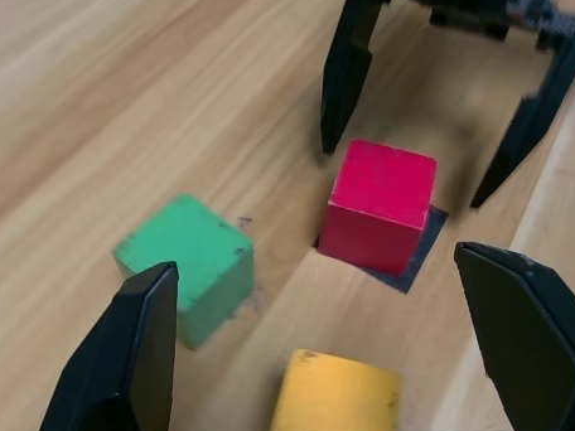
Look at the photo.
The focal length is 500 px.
[INFO] nearer the camera, point <501, 344> or point <261, 178>: Point <501, 344>
[INFO] camera range to point <221, 408>: 7.7 inches
[INFO] depth at point <120, 78>: 12.1 inches
[INFO] viewer distance to point <492, 27>: 9.1 inches
